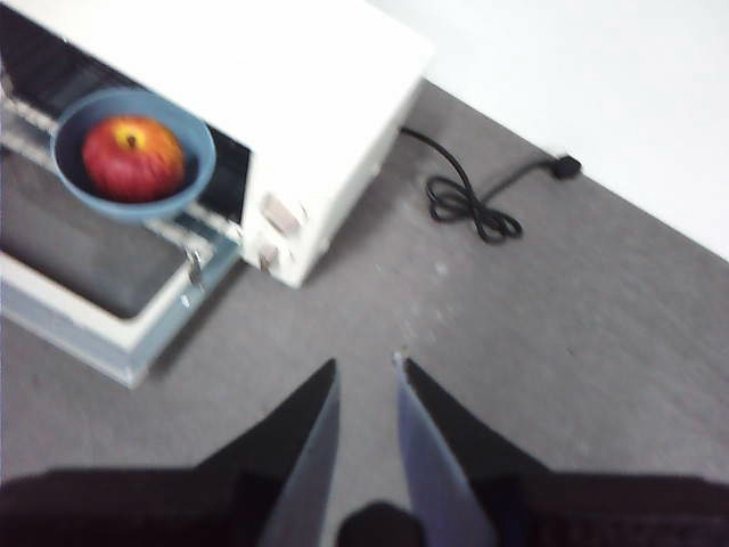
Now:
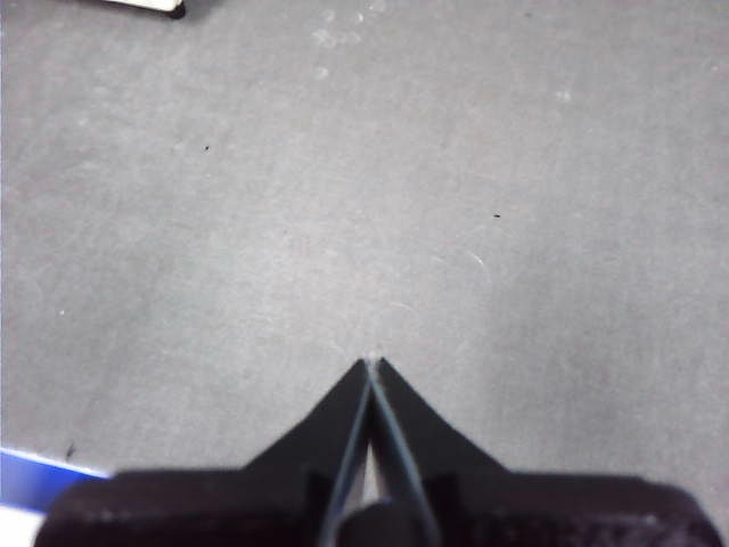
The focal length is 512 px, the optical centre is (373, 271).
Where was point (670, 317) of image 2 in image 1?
out of view
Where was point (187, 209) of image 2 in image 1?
hidden
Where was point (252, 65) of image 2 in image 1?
[342, 345]
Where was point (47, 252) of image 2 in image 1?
hidden
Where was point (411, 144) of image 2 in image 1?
hidden
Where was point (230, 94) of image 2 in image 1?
hidden
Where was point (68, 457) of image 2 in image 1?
out of view
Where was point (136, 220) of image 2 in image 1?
hidden
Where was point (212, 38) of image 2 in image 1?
[315, 306]
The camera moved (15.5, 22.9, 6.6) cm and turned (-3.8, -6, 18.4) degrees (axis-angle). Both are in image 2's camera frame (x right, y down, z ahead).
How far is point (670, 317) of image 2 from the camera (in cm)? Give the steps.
Same point in image 1: out of view, so can't triangulate
Depth by eye: about 39.3 cm
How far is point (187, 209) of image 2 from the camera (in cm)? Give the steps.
Same point in image 1: hidden, so can't triangulate
Depth by eye: about 40.7 cm
